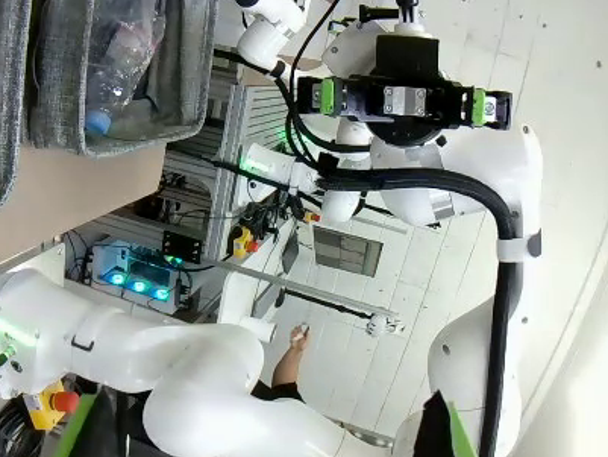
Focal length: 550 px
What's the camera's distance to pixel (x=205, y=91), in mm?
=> about 741mm
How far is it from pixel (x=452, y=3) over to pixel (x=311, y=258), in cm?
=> about 175.3cm
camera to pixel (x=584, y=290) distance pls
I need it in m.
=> about 3.179m
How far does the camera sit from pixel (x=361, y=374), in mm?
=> about 3685mm
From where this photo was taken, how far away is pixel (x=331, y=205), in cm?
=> about 173.8cm
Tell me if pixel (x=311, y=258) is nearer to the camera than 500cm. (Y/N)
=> Y
